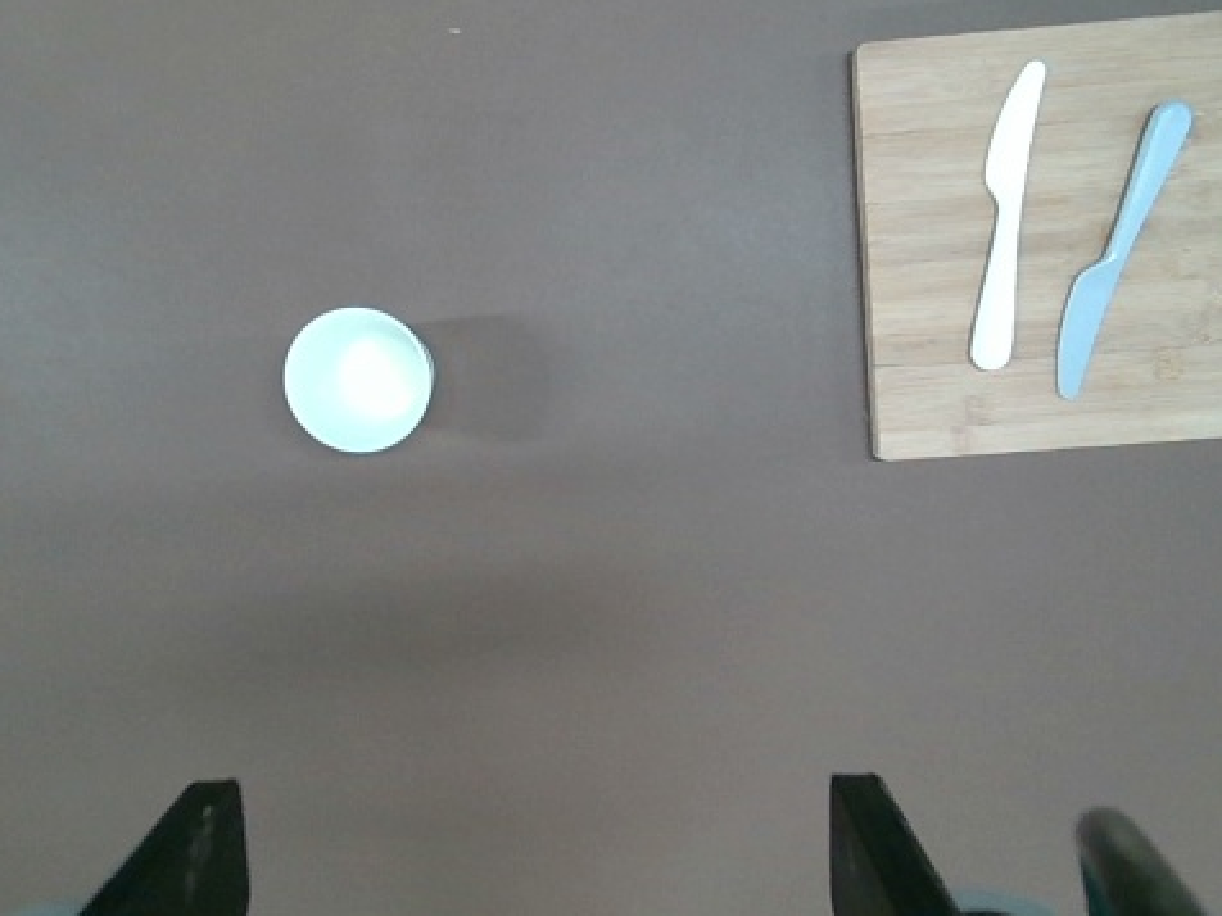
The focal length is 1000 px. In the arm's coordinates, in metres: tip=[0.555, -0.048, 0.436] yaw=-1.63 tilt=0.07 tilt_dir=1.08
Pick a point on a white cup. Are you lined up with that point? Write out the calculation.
White cup: pixel (358, 375)
Going straight down, the gripper lands at: (623, 465)
Offset right in the image: about -0.146 m
Offset up in the image: about 0.057 m
Image right, in the arm's axes = (cos(yaw), sin(yaw)) = (cos(-1.63), sin(-1.63)) = (-0.059, -0.998)
Image up, in the arm's axes = (-sin(yaw), cos(yaw)) = (0.998, -0.059)
Move = offset right * image right + offset up * image up = -0.146 * (-0.059, -0.998) + 0.057 * (0.998, -0.059) = (0.066, 0.142) m
Goal = tip + move = (0.555, -0.048) + (0.066, 0.142) = (0.621, 0.094) m
Distance to move = sqrt(0.066^2 + 0.142^2) = 0.157 m
Lined up (within 0.02 m)? 0.157 >= 0.02, so no
